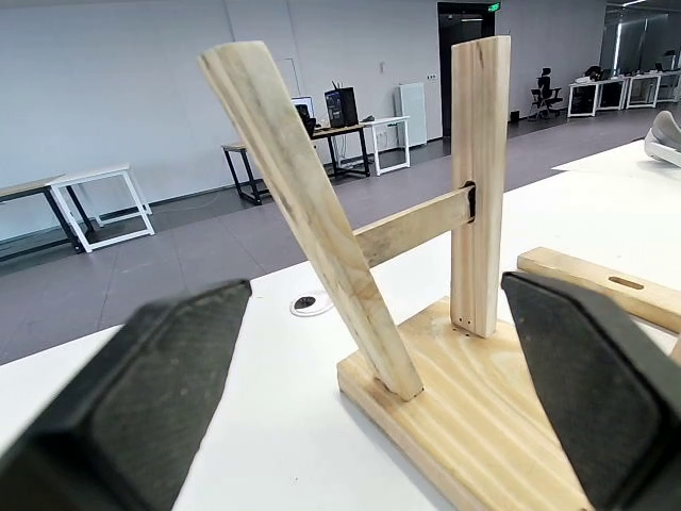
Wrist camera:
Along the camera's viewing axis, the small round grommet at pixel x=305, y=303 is 15.6 inches out.
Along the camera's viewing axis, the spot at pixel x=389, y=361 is 7.7 inches out.
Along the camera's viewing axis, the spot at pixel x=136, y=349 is 2.2 inches out.
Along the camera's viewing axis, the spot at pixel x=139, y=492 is 2.1 inches out.
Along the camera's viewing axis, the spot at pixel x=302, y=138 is 5.4 inches out.
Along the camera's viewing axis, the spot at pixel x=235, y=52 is 4.6 inches out.
